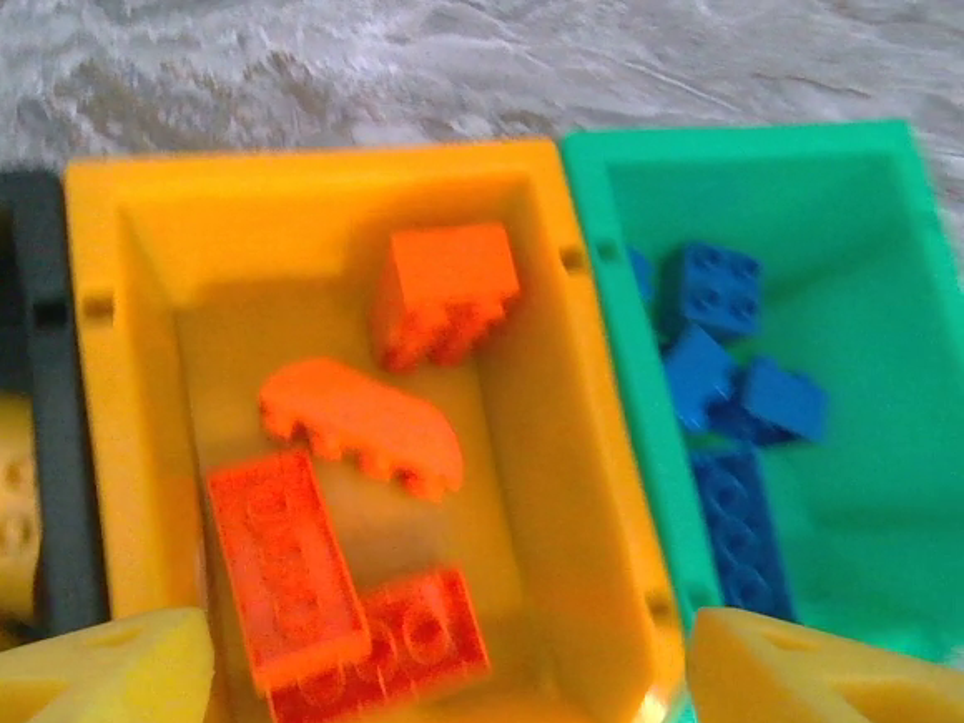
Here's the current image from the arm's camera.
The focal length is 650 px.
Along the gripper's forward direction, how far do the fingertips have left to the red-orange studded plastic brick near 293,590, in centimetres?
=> 6.9 centimetres
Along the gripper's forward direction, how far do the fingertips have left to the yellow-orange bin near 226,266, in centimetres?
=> 11.2 centimetres
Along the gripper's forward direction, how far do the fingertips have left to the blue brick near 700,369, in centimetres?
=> 13.4 centimetres
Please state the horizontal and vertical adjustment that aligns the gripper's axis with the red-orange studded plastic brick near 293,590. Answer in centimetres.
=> Left by 4.2 centimetres / down by 5.3 centimetres
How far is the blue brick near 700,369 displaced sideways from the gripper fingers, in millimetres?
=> Right by 85 millimetres
